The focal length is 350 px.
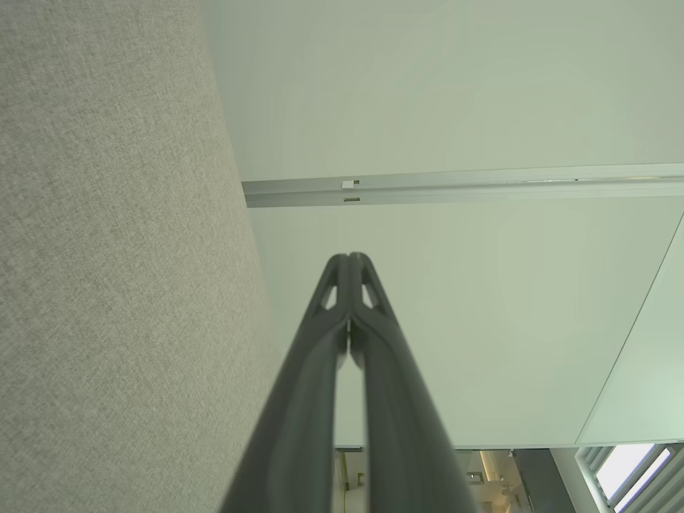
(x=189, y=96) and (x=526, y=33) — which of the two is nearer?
(x=189, y=96)

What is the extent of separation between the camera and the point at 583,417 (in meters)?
1.096

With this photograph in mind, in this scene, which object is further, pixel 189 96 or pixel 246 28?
pixel 246 28

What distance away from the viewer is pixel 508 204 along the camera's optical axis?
0.724 m

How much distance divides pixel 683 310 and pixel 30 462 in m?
1.231

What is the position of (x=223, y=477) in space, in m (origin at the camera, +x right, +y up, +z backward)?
(-0.112, -0.209, -0.329)

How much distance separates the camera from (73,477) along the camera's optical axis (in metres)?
0.168

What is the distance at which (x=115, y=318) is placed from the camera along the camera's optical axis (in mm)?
194

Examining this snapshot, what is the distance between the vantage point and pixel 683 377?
3.219 ft

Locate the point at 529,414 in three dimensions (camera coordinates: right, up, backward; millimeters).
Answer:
(586, -492, -1089)

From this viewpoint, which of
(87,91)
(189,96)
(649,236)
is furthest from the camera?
(649,236)

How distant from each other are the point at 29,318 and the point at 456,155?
0.684 meters

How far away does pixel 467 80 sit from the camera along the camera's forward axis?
60.0 centimetres

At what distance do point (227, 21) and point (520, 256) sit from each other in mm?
758

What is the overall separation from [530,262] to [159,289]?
79.3cm

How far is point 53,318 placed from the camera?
157 millimetres

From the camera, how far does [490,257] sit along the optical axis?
0.801m

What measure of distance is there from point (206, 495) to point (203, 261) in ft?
0.663

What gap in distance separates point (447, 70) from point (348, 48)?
0.177m

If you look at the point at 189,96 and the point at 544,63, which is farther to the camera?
the point at 544,63

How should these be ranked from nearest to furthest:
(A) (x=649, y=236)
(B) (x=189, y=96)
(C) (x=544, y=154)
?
(B) (x=189, y=96) → (C) (x=544, y=154) → (A) (x=649, y=236)

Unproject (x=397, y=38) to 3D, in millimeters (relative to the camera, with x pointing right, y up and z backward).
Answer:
(94, 373, -574)

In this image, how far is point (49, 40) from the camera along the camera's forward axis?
0.150m
